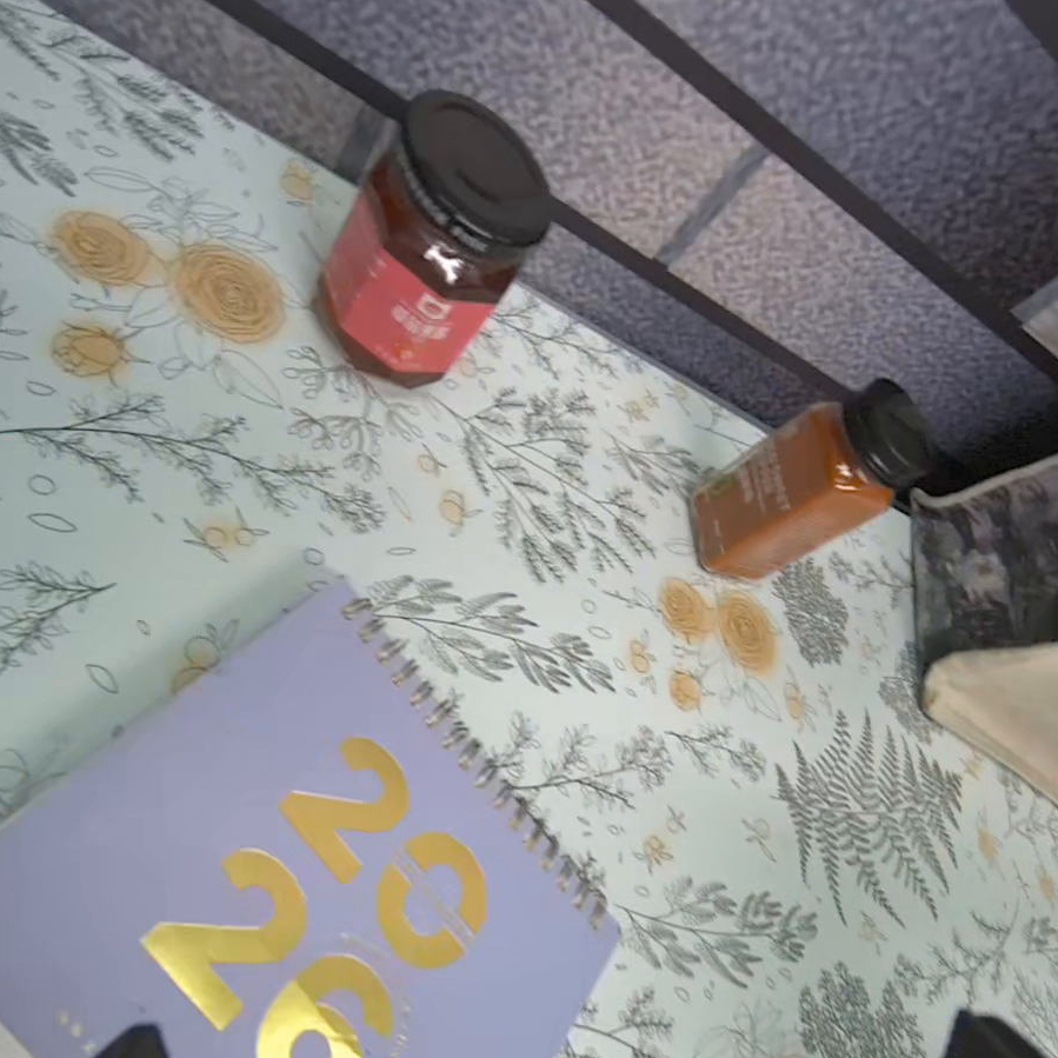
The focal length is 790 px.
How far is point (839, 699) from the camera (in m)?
0.415
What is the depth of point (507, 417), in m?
0.347
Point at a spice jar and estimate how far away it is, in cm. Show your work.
Location: (451, 206)
Edge pixels: (357, 199), (508, 288)
Size in the image = √((508 − 357)² + (288 − 199)²) = 175 px
Actual size ≈ 5.6 cm
Depth = focal length × actual size / size in the image = 790 × 5.6 / 175 = 25.3 cm
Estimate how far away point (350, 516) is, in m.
0.287
